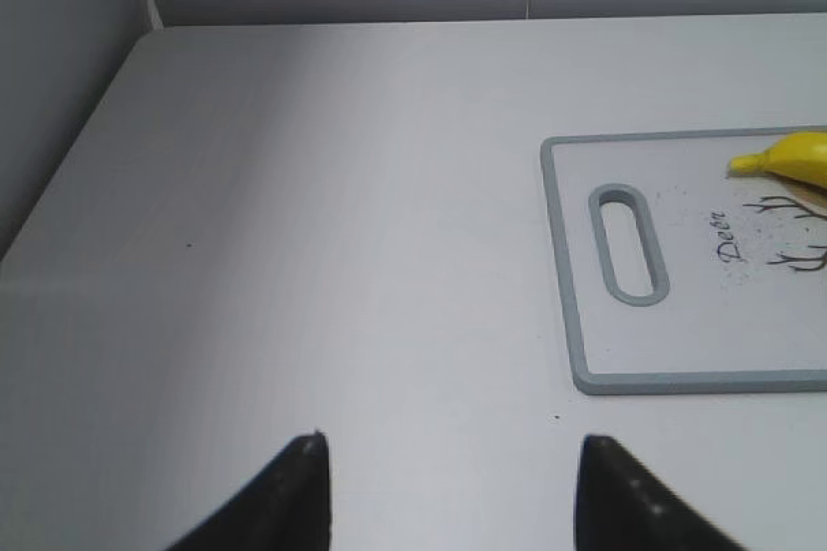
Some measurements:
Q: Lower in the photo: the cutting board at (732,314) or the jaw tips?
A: the jaw tips
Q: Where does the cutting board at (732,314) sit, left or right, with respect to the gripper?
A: right
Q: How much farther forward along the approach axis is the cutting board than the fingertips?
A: approx. 283 millimeters
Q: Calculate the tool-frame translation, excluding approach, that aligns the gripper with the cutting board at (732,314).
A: right by 174 millimeters, then down by 75 millimeters
